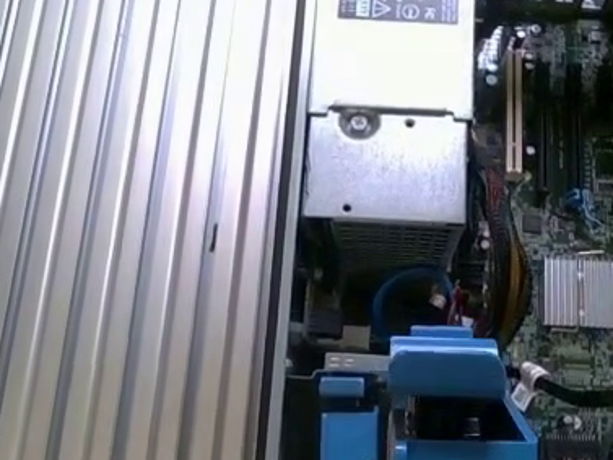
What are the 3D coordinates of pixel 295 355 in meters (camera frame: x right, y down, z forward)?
(-0.004, 0.051, 0.259)

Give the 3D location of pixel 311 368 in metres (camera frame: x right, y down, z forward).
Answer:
(0.002, 0.057, 0.262)

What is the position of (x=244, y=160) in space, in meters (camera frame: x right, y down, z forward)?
(-0.040, -0.046, 0.444)

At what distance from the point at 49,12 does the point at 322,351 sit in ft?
1.146

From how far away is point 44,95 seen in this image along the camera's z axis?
46.9 cm

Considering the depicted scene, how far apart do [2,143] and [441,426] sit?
0.426m

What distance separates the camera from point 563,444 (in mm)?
338

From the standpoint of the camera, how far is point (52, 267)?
0.429m

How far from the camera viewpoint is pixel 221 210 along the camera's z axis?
17.11 inches

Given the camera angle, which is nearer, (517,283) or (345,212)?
(345,212)

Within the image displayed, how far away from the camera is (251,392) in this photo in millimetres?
395

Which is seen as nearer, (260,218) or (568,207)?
(568,207)

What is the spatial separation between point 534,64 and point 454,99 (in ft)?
0.609

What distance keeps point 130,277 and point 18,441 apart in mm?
118

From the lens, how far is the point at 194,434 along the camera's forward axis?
1.278ft

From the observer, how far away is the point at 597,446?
0.337 m

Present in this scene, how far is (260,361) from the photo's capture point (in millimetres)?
402

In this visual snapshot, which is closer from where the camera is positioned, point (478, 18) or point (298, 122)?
point (298, 122)

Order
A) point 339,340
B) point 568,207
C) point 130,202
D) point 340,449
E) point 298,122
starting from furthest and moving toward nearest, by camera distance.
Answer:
point 130,202 → point 568,207 → point 339,340 → point 298,122 → point 340,449

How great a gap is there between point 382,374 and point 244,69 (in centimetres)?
28.9

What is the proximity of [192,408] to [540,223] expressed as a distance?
0.791 ft

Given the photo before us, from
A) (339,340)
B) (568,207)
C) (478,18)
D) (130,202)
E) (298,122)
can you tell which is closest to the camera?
(298,122)

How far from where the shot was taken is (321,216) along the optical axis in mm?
247
